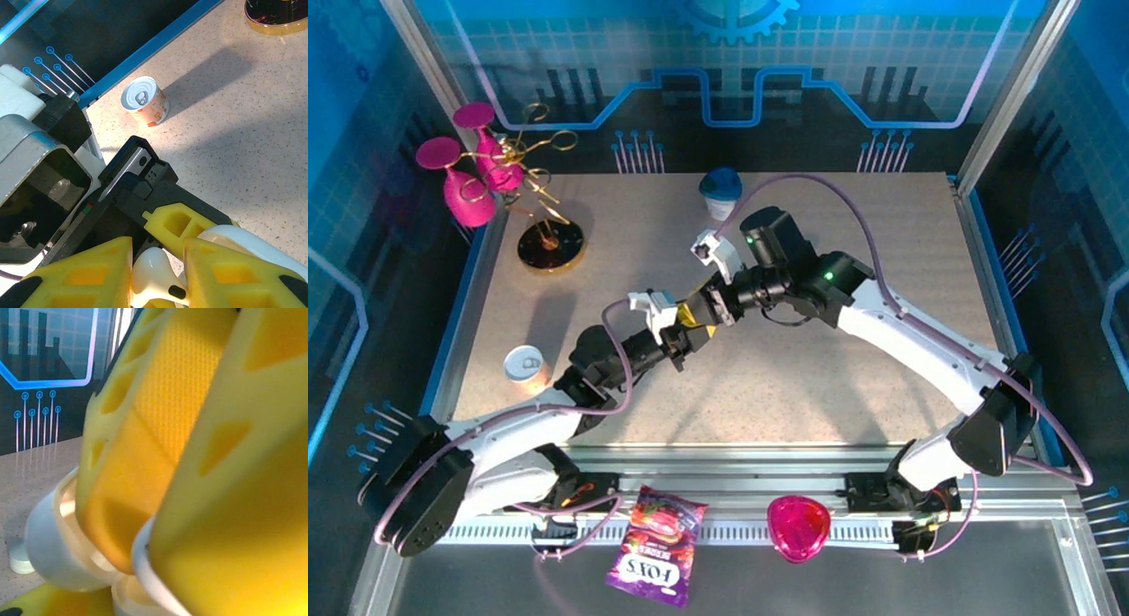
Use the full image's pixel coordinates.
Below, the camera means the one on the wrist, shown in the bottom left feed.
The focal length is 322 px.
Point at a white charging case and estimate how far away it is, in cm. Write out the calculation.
Position in the image: (59, 549)
Edges: (43, 497), (87, 591)
Size in the image = sqrt((87 - 43)^2 + (591 - 497)^2) = 104 px
Actual size: about 1.8 cm
Distance from the camera = focal length * actual size / size in the image = 322 * 1.8 / 104 = 5.6 cm
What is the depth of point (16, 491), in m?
0.565
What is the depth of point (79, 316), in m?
0.733
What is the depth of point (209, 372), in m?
0.062
